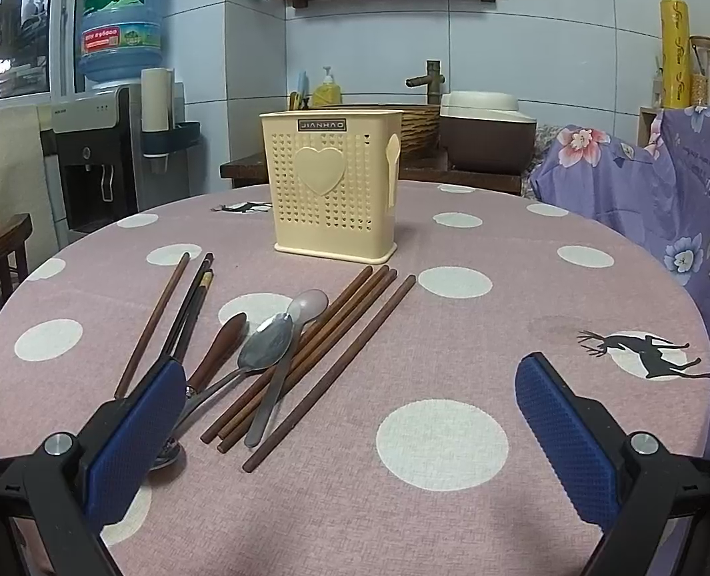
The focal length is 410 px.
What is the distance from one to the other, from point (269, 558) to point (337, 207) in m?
0.337

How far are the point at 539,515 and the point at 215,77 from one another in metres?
1.220

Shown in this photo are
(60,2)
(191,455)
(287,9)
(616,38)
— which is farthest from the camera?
(287,9)

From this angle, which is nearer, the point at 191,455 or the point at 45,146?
the point at 191,455

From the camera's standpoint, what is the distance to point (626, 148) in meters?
0.776

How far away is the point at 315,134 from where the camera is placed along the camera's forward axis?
38.5cm

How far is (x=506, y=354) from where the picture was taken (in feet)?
0.915

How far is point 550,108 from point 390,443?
1.334 meters

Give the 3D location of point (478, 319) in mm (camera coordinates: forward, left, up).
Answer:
(324, -100, -27)

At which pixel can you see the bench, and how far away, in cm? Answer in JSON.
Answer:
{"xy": [483, 537], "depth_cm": 15.2}

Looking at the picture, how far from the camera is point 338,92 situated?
130.5cm

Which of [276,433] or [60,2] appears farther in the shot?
[60,2]

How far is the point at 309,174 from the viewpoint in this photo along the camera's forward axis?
40.8 centimetres

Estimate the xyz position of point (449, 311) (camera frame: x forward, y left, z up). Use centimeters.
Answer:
(33.9, -7.9, -2.0)

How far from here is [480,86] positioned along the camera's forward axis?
1203mm

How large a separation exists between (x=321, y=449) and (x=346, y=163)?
277 millimetres

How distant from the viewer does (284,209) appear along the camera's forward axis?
0.441 meters

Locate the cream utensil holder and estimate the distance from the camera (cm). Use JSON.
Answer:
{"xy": [333, 184], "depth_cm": 40.4}

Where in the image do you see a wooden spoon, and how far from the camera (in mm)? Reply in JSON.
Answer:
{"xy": [223, 344], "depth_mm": 278}

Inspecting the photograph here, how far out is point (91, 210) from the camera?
1024mm
